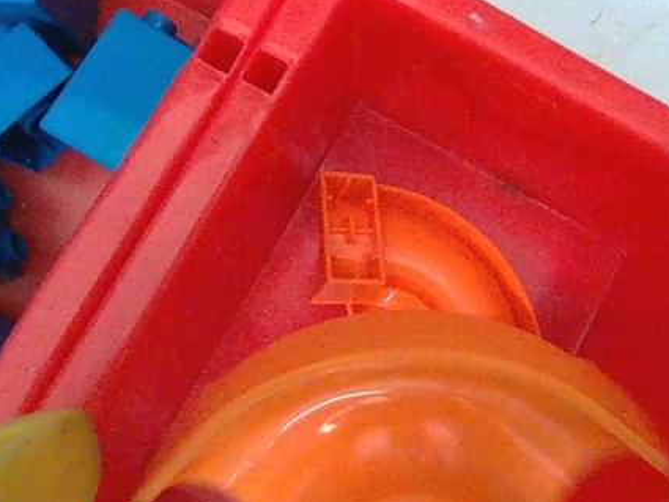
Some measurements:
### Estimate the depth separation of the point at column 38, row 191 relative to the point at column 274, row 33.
About 7.7 cm.

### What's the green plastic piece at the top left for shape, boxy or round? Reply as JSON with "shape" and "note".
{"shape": "boxy", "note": "The piece at the top left is blue, not green"}

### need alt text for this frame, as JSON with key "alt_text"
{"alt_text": "Close view into a red plastic bin holding orange plastic pieces, with blue pieces off to one side"}

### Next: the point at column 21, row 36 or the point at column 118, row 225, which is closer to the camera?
the point at column 118, row 225

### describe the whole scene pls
A red plastic bin fills most of the view, with a curved orange piece with a rectangular end lying on its floor and a larger, shiny, rounded orange piece in front of it. Blue plastic pieces sit in another red area to the left, and part of something yellow shows at the lower left. A pale surface is visible at the top right.

